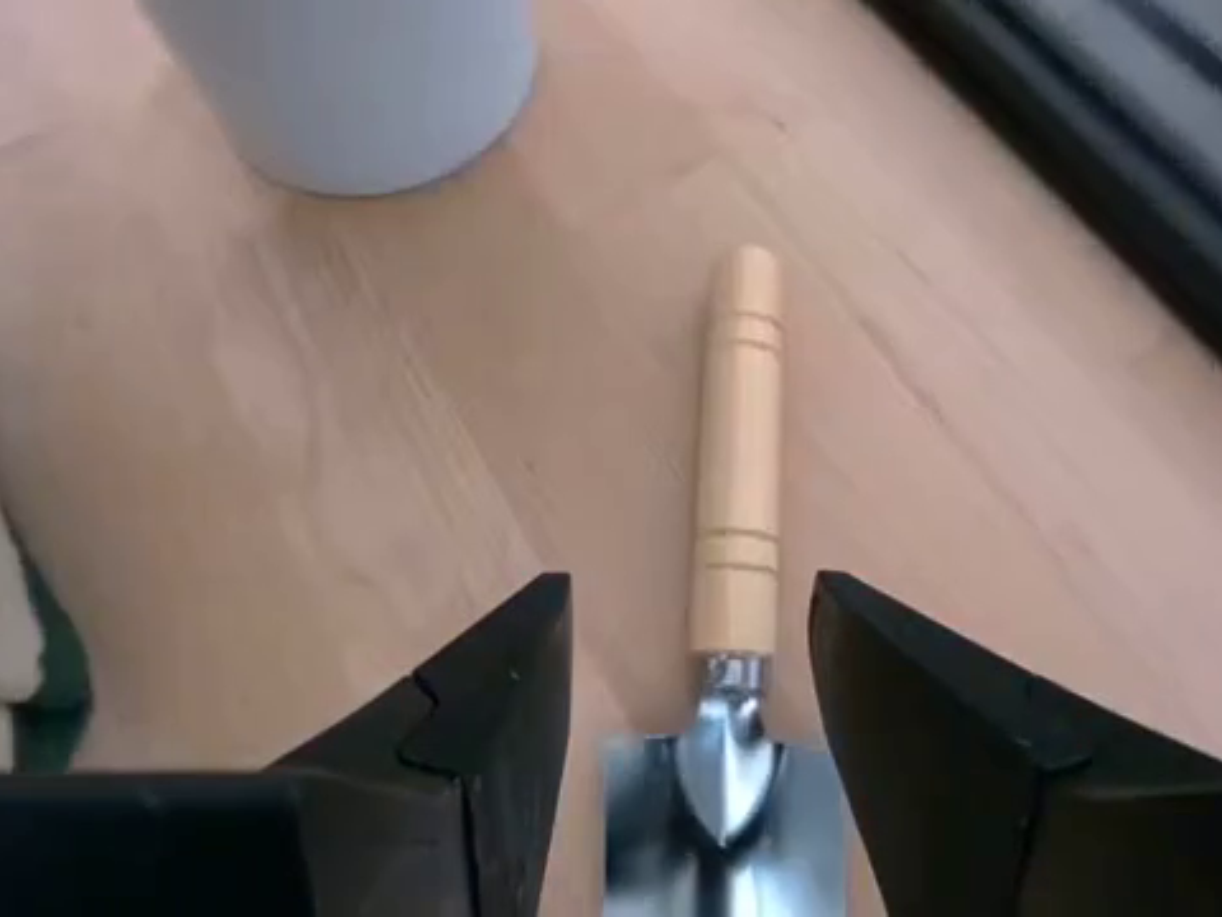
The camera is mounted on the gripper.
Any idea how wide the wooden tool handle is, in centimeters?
around 1.7 centimeters
